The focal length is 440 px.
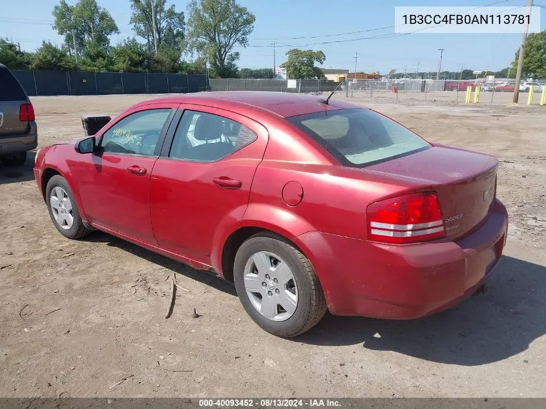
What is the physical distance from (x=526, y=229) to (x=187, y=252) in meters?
3.97

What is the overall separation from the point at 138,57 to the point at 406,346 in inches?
2414

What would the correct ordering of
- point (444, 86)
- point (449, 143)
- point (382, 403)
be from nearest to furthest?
point (382, 403) < point (449, 143) < point (444, 86)

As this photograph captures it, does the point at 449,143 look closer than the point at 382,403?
No

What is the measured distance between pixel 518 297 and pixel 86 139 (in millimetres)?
4030

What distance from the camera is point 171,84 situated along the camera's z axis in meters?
59.1

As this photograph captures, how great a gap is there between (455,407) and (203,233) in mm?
1994

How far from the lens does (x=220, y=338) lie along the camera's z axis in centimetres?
313

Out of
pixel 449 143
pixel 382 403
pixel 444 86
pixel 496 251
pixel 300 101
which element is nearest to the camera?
pixel 382 403

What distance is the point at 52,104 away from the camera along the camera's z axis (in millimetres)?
29766

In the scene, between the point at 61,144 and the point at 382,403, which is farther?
the point at 61,144

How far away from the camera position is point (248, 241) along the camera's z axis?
309 centimetres

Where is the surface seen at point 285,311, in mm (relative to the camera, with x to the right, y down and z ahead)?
(89, 736, 3049)

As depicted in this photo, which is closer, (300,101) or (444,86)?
(300,101)

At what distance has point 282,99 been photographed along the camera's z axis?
364cm

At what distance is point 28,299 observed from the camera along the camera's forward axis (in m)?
3.67

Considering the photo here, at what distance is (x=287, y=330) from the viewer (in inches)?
119

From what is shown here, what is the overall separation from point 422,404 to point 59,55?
5722 centimetres

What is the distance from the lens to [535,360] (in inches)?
112

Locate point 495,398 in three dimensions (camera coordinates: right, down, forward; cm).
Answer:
(125, 109, 250)

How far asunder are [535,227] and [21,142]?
8.19 meters

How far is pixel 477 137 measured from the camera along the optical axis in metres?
13.3

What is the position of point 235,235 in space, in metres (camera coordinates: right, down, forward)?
(-0.27, 0.22, 3.19)
